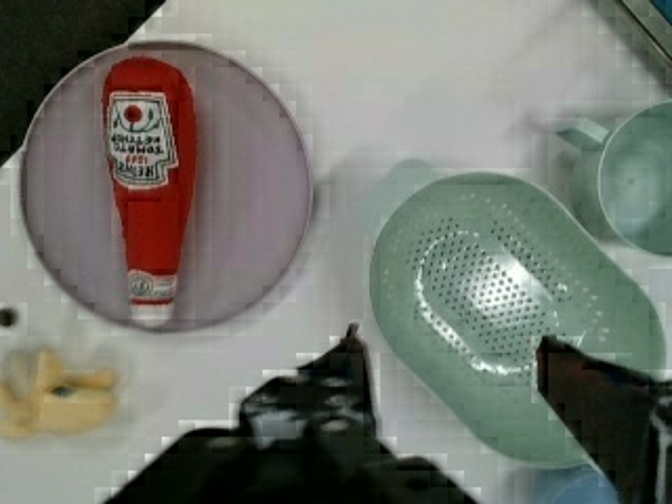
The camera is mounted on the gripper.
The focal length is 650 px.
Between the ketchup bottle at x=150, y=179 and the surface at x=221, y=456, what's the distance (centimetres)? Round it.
45 centimetres.
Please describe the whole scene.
A camera looks down on a white surface holding a round pinkish-grey plate with a red item on it, a pale green colander and a pale green cup. A small tan object sits at the left, and part of something blue shows at the bottom. Dark gripper fingers reach in from the bottom and the lower right.
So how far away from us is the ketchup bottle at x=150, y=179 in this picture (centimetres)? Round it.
52 centimetres.
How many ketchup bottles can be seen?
Just one.
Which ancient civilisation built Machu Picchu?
The Inca.
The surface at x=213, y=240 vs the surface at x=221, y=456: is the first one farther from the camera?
Yes.
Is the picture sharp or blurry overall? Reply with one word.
Blurry
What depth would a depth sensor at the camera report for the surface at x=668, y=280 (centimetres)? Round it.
60 centimetres.
